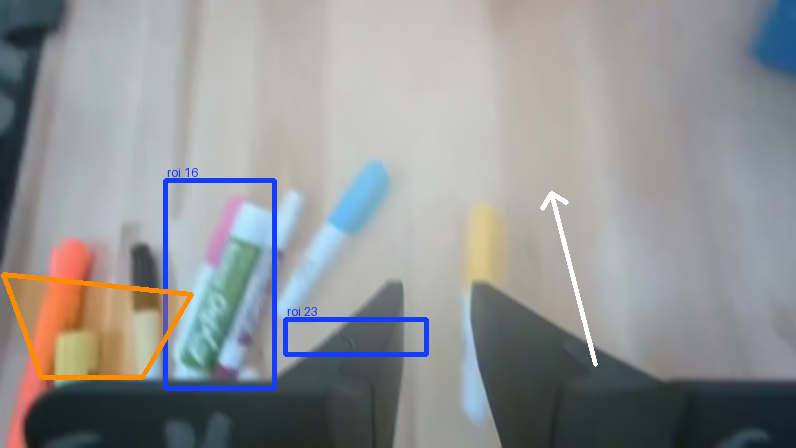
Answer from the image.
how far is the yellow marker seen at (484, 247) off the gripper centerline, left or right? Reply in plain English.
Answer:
Roughly 2.5 cm to the right for the yellow marker seen at (484, 247).
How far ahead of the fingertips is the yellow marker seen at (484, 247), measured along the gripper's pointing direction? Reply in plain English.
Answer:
That'd be 5.8 cm.
